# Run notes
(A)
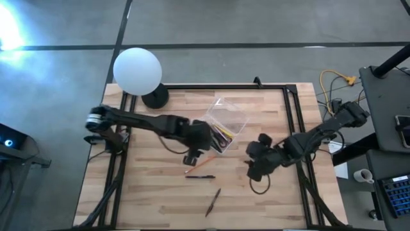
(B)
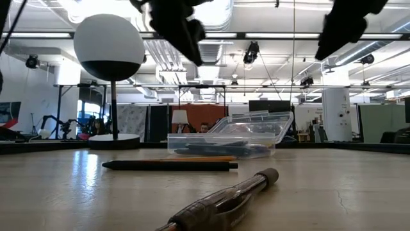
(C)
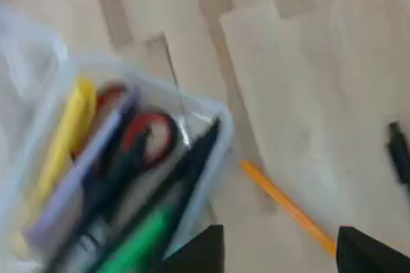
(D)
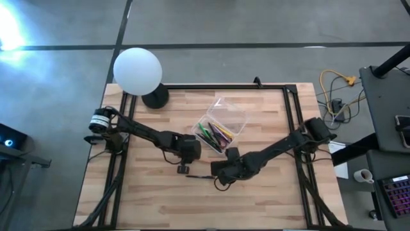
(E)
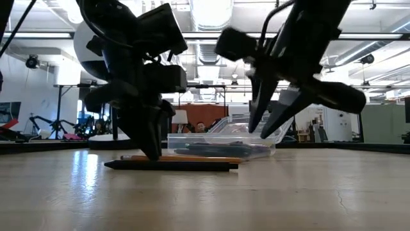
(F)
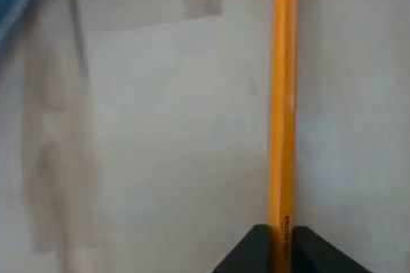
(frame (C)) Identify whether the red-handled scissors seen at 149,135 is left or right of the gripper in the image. From what I can see, left.
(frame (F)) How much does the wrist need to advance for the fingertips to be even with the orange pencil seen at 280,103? The orange pencil seen at 280,103: 0.013 m.
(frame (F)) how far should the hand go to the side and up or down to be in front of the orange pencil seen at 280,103 You'd go 0.000 m to the left and 0.038 m up.
